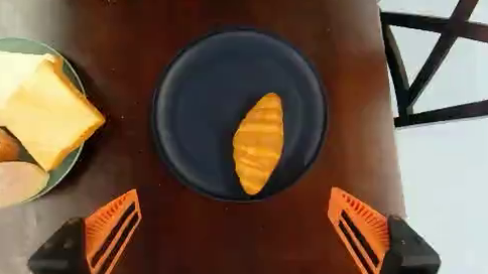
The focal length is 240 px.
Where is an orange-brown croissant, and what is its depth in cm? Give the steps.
Pixel: (259, 145)
Edges: (258, 101), (258, 192)
Size in pixels = 192 − 101 = 91 px
Physical size ≈ 12.9 cm
Depth = focal length × physical size / size in pixels = 240 × 12.9 / 91 = 34.0 cm
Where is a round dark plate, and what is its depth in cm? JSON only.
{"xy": [188, 108], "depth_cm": 36.6}
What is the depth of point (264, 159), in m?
0.321
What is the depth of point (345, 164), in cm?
36.3
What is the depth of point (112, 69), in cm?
37.7
